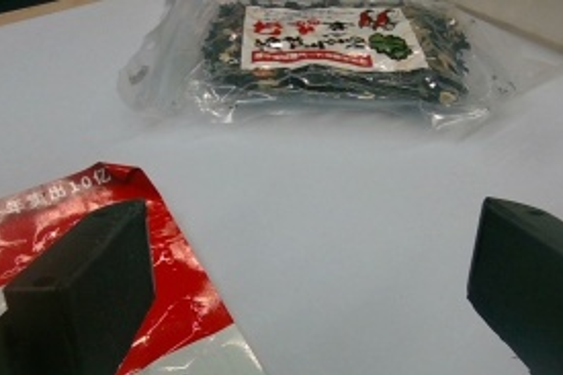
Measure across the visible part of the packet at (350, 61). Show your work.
True size ~ 29.6 cm
Edges: (132, 57), (527, 65)
Apparent size = sqrt((527 - 132)**2 + (65 - 57)**2) = 395 px
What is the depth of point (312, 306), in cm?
19.0
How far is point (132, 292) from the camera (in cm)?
9.4
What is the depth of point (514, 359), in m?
0.177
